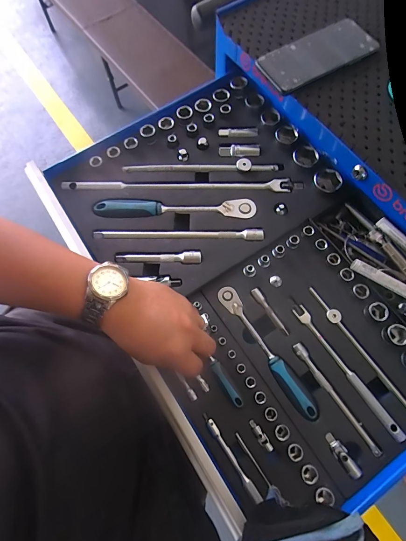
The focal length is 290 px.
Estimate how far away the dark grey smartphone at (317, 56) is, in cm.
39.6
